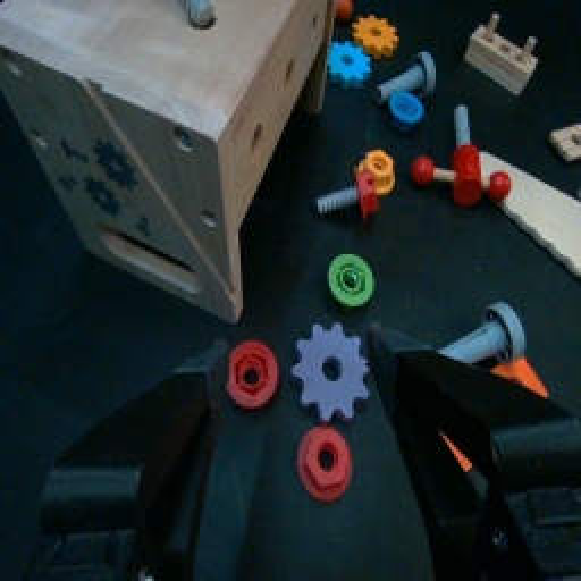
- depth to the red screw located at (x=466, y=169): 11.0in
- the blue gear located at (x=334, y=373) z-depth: 8.9in
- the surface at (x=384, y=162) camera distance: 11.4in
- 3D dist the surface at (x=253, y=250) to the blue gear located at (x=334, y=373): 3.5in
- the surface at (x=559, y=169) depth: 12.4in
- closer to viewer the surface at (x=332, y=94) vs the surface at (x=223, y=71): The surface at (x=223, y=71)
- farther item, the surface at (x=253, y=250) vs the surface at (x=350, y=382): The surface at (x=253, y=250)
